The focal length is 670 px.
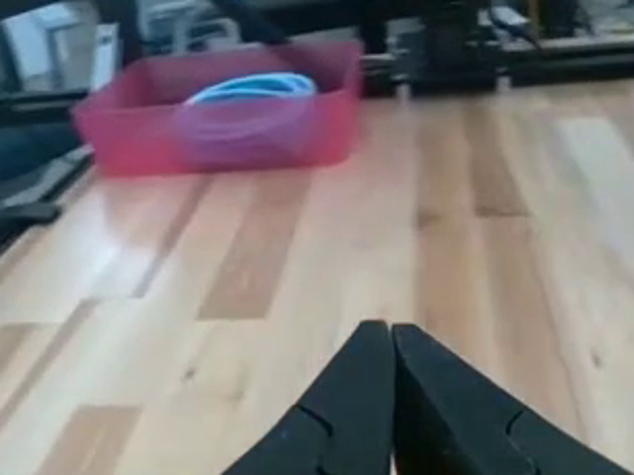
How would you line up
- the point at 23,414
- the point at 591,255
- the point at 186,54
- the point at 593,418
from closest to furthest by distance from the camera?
1. the point at 593,418
2. the point at 23,414
3. the point at 591,255
4. the point at 186,54

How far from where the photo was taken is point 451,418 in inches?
2.77

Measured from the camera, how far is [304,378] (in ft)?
1.176

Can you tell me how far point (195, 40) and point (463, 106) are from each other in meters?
0.323

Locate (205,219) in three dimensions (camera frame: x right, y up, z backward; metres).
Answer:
(-0.089, 0.014, -0.536)

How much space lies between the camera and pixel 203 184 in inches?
23.57

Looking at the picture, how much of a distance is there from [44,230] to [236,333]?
245mm

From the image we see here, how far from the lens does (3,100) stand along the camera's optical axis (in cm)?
86.5

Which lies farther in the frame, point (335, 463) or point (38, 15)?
point (38, 15)

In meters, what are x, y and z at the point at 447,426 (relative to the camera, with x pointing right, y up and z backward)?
(0.014, -0.020, -0.069)

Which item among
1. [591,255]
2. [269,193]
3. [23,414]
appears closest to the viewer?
[23,414]

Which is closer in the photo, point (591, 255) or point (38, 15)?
point (591, 255)

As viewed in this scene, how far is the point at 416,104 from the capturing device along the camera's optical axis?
2.350ft

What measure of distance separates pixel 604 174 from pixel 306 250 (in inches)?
9.64

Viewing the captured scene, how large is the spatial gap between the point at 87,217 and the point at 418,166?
0.285m

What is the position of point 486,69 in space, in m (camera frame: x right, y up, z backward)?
(0.186, 0.184, -0.729)

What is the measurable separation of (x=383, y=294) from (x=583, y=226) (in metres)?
0.154

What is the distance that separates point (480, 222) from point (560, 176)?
9.6 cm

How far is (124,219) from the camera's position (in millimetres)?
554

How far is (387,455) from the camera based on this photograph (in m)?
0.065

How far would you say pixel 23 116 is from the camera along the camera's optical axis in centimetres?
83.6

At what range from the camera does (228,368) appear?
0.373 metres

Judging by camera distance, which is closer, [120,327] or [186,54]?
[120,327]
